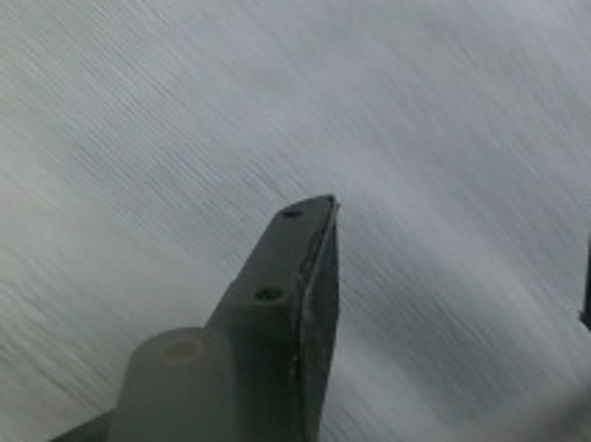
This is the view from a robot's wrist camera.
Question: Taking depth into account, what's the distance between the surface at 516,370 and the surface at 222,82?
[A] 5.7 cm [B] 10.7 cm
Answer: B

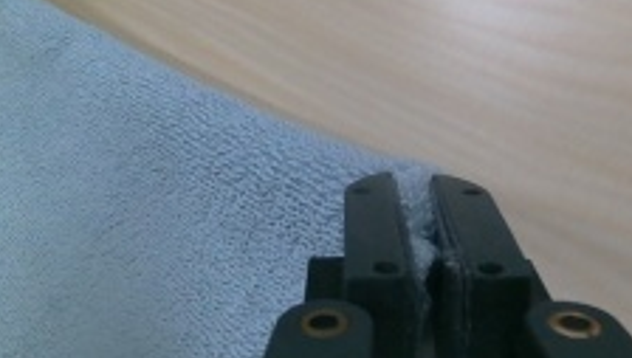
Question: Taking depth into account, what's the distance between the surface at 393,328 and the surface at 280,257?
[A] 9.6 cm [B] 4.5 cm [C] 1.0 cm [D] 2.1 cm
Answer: A

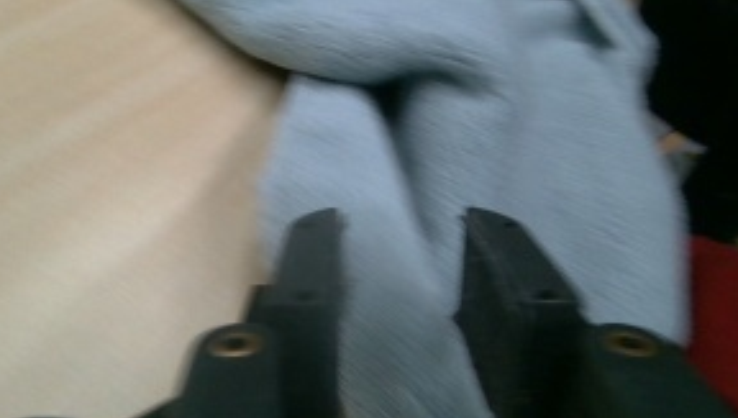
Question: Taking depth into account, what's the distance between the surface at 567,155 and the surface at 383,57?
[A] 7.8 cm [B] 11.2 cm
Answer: A

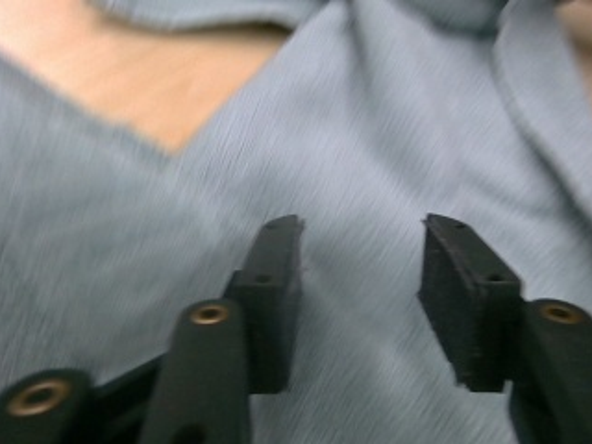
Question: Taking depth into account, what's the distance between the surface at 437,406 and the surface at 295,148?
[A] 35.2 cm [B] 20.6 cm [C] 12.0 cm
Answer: C

